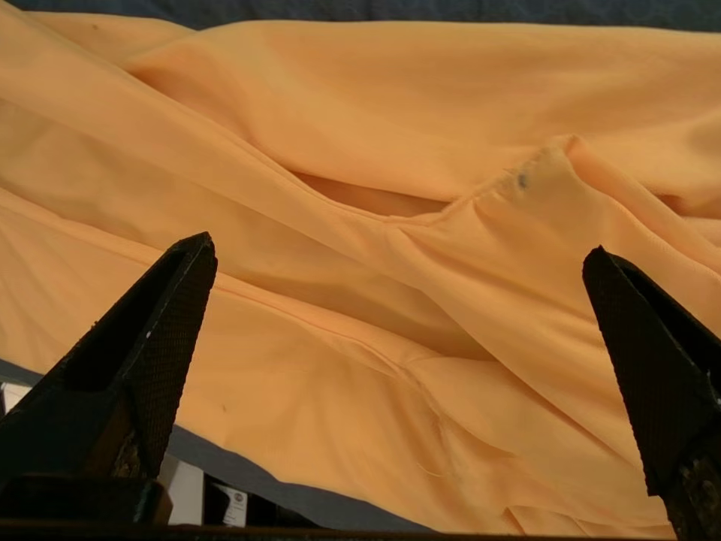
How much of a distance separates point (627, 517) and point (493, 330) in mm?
78

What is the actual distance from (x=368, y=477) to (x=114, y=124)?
7.44 inches

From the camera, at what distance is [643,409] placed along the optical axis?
0.307ft

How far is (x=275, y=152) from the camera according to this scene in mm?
190

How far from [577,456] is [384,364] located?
2.96 inches

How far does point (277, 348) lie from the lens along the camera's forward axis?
220mm

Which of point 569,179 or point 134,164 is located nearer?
point 569,179

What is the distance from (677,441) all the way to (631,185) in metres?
0.083

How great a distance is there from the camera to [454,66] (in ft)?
0.551

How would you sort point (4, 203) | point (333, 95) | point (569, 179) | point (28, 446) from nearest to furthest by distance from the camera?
point (28, 446), point (569, 179), point (333, 95), point (4, 203)

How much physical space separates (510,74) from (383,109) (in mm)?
45

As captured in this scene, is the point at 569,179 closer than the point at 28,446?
No

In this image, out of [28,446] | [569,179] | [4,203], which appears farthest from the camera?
[4,203]

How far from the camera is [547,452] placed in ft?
0.550

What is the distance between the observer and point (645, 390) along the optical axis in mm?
93

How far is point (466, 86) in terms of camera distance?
168mm

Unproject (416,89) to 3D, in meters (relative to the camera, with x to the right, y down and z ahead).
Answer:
(0.020, -0.065, 0.173)

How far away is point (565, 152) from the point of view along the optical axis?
0.145 metres

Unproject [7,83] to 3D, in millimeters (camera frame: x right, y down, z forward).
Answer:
(-163, -87, 223)

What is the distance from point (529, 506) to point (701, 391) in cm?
12.5

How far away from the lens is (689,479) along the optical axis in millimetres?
81

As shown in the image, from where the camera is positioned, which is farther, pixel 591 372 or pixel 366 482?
pixel 366 482

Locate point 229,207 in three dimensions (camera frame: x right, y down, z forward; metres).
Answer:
(-0.058, -0.028, 0.216)
